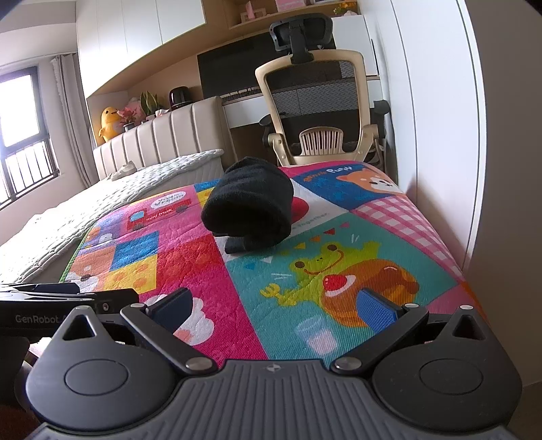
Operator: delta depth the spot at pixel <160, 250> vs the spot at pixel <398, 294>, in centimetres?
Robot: Close to 18.4 cm.
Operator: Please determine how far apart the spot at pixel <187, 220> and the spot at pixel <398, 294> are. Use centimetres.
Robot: It's about 38.6 cm.
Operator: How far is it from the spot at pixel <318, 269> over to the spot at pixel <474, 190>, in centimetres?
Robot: ~22.4 cm
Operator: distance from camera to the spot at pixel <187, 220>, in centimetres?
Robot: It's 46.2 cm away.
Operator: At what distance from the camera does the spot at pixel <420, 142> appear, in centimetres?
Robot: It's roughly 50.7 cm from the lens.
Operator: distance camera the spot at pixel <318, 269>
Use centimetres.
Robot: The camera is 26.2 cm from the spot at pixel <318, 269>.
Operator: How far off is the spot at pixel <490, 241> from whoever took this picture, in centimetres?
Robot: Estimated at 23.5 cm.
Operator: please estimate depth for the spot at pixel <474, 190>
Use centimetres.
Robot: Estimated at 24.2 cm.
